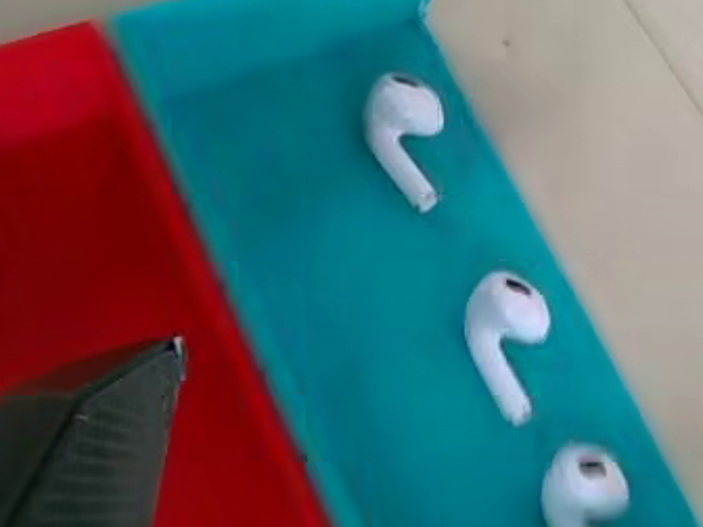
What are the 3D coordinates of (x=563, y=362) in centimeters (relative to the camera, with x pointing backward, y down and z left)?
(-24.9, 3.1, -6.5)

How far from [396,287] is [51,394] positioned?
0.591 feet

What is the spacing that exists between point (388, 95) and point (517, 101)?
0.196 ft

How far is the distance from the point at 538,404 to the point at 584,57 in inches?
5.27

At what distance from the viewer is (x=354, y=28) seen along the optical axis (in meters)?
0.281

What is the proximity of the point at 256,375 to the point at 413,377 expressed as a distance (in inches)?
2.23

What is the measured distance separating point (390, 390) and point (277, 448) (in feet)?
0.167

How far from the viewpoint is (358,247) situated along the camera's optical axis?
0.256 meters

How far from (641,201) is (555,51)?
6.4 cm

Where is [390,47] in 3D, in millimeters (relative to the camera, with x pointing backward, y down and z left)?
(-287, -74, -14)

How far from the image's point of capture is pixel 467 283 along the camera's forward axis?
0.841 ft

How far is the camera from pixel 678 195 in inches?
11.19

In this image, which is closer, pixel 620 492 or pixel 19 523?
pixel 19 523

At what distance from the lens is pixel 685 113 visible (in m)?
0.297

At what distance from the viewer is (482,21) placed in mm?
299

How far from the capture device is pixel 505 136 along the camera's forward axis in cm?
28.1

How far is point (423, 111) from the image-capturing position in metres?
0.255

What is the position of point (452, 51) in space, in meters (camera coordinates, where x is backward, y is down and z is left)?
(-0.292, -0.074, -0.036)

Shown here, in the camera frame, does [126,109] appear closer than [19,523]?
No

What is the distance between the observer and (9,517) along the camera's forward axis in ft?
0.209
